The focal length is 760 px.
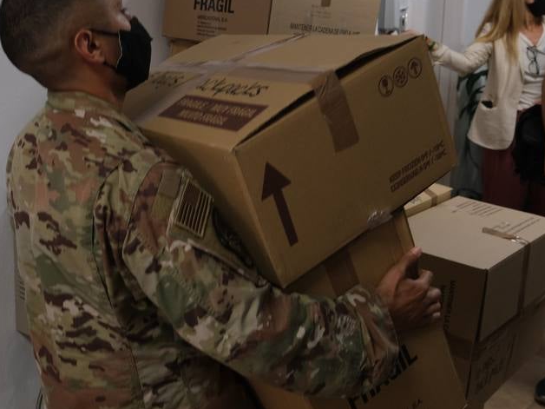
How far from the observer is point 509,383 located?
118 inches

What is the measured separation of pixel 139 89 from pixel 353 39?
39 cm

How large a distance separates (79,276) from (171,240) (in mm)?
165

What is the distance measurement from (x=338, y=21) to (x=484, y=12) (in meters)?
2.40

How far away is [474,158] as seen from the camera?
3895mm

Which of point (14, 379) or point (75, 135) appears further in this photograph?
point (14, 379)

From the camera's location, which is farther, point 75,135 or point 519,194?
point 519,194

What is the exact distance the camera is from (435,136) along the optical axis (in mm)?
1302

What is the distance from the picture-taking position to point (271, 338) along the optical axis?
1.05m

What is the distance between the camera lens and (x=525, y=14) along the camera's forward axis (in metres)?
3.55

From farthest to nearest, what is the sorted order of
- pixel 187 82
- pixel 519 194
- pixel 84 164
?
pixel 519 194, pixel 187 82, pixel 84 164

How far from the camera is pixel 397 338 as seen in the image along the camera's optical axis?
4.24 feet

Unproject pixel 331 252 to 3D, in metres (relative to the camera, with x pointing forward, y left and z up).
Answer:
(1.17, -0.08, -0.07)

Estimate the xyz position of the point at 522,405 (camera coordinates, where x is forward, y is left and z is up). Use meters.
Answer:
(2.85, -0.85, -0.69)

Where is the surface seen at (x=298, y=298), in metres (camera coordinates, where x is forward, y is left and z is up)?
(1.11, -0.03, -0.13)

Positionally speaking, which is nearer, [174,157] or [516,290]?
[174,157]

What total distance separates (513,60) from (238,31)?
184 cm

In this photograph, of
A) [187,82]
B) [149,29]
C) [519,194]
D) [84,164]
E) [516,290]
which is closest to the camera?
[84,164]

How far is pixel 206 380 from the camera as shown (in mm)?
1188

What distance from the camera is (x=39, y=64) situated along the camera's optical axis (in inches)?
43.8

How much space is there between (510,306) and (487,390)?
8.5 inches

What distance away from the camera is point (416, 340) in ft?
4.48

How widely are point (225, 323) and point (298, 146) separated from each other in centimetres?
27
